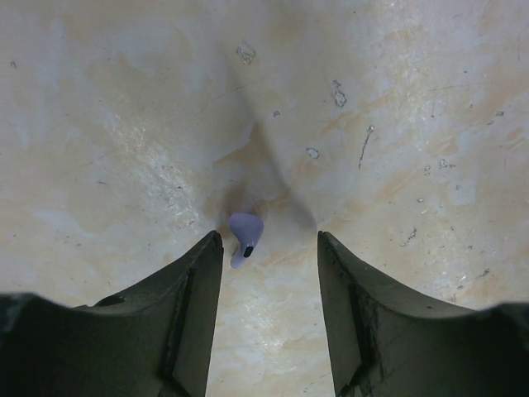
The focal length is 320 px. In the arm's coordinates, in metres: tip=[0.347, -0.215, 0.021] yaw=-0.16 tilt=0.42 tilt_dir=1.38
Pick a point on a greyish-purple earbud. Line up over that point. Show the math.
Greyish-purple earbud: at (245, 236)
Going straight down, the gripper lands at: (270, 233)
Gap right in the image ≈ -0.011 m
Gap up in the image ≈ 0.002 m
Image right, in the arm's axes = (cos(yaw), sin(yaw)) = (cos(-0.16), sin(-0.16)) = (0.987, -0.159)
Image up, in the arm's axes = (-sin(yaw), cos(yaw)) = (0.159, 0.987)
Move = gap right × image right + gap up × image up = -0.011 × (0.987, -0.159) + 0.002 × (0.159, 0.987) = (-0.011, 0.004) m
Goal = tip + move = (0.347, -0.215) + (-0.011, 0.004) = (0.336, -0.211) m
Length of the move = √((-0.011)² + 0.004²) = 0.012 m
Lined up to begin with (within 0.02 m)? 0.012 < 0.02, so yes
